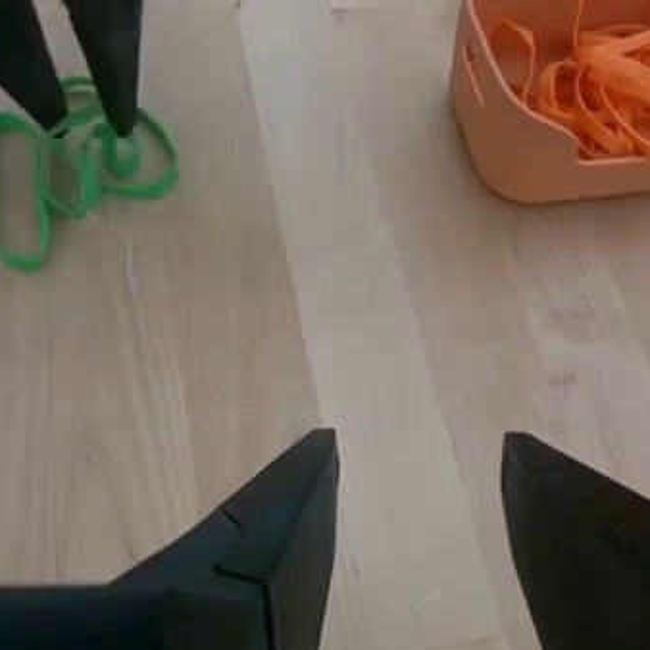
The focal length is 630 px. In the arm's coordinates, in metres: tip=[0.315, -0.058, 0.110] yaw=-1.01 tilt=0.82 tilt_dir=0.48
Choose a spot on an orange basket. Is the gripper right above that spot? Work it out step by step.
Orange basket: at (531, 166)
Going straight down, the gripper lands at: (365, 551)
Offset right in the image ≈ 0.062 m
Offset up in the image ≈ 0.144 m
Image right, in the arm's axes = (cos(yaw), sin(yaw)) = (cos(-1.01), sin(-1.01)) = (0.532, -0.847)
Image up, in the arm's axes = (-sin(yaw), cos(yaw)) = (0.847, 0.532)
Move = offset right · image right + offset up · image up = 0.062 · (0.532, -0.847) + 0.144 · (0.847, 0.532) = (0.155, 0.024) m
Target = tip + move = (0.315, -0.058) + (0.155, 0.024) = (0.470, -0.034) m
Length of the move = √(0.155² + 0.024²) = 0.157 m
Lined up (within 0.02 m)? 0.157 ≥ 0.02, so no
